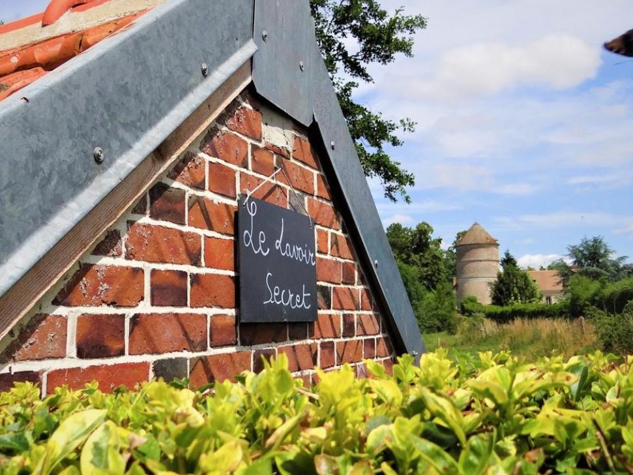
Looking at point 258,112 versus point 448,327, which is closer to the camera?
point 258,112

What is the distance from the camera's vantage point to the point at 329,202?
3.42 metres

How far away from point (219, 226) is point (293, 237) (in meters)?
0.58

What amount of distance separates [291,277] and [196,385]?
78cm

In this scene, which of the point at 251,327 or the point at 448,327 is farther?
the point at 448,327

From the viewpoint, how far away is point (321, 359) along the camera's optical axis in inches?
124

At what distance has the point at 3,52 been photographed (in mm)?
2538

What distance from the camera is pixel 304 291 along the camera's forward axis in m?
2.91

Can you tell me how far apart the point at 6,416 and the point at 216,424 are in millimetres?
498

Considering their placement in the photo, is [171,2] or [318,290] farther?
[318,290]

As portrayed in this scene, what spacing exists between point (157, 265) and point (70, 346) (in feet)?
1.30

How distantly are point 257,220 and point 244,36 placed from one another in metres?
0.74

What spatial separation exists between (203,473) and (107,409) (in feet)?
1.48

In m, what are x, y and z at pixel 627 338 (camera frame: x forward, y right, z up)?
(15.13, 7.40, -2.39)

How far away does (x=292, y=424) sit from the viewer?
2.66 feet

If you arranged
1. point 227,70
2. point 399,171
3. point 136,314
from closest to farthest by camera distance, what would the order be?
point 136,314 → point 227,70 → point 399,171

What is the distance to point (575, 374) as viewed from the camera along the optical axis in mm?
1097

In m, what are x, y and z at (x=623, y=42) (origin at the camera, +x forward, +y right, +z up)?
(4.89, 2.40, 1.52)

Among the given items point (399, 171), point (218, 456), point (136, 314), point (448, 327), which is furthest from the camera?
point (448, 327)

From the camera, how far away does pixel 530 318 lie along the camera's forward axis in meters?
27.6

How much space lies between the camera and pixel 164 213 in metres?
2.07

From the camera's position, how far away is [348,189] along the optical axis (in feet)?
11.5

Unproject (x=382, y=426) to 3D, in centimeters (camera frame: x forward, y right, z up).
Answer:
(82, 8, -24)
